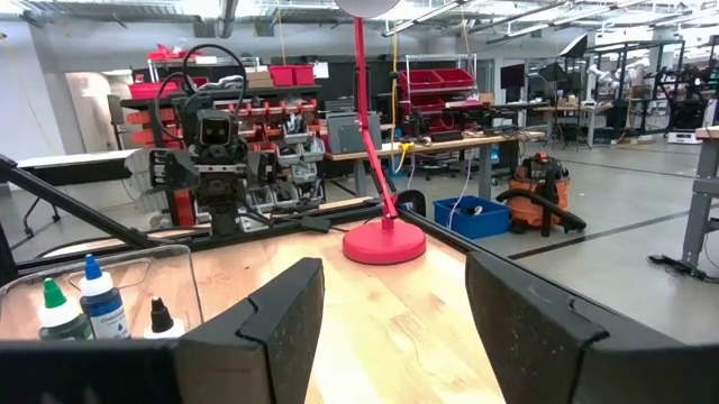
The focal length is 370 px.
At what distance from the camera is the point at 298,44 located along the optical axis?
193.58 inches

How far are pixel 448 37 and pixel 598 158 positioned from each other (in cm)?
270.5

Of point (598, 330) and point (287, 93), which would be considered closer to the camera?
point (598, 330)

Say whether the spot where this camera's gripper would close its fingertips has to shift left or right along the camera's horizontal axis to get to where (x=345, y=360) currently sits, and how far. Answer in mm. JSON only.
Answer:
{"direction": "left", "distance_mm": 28}

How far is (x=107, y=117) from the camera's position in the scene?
4565 mm

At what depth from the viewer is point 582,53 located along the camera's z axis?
193.33 inches

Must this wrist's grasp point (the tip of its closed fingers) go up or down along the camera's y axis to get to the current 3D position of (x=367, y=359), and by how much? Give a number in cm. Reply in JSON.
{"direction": "down", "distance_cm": 14.8}

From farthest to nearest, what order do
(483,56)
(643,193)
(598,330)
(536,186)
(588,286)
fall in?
1. (483,56)
2. (643,193)
3. (536,186)
4. (588,286)
5. (598,330)

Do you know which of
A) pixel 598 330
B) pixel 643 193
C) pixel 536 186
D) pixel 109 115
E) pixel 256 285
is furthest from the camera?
pixel 109 115

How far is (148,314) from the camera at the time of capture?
0.491m

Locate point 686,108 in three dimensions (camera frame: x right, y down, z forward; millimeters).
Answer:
(4486, -1305, 4948)

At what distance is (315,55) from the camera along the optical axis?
194.71 inches

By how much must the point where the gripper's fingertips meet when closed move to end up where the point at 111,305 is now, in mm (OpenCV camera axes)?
(-229, 72, 204)

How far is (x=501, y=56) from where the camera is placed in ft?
16.828

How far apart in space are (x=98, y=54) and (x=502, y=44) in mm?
5426

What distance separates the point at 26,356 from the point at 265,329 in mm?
32

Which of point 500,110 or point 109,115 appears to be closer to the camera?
point 500,110

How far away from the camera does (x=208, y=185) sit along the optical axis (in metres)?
0.574

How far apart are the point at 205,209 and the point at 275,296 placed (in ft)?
2.318

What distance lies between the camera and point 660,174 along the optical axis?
408.3 centimetres

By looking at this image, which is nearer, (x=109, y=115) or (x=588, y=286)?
(x=588, y=286)

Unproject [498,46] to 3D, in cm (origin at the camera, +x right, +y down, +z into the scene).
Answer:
(194.0, -222.6, 512.5)

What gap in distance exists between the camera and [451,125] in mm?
3489

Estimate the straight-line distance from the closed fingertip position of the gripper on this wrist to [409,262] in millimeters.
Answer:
503

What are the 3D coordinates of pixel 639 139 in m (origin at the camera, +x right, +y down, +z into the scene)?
(4.135, -0.939, 5.334)

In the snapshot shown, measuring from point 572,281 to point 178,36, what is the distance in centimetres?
534.2

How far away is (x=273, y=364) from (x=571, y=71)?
19.581ft
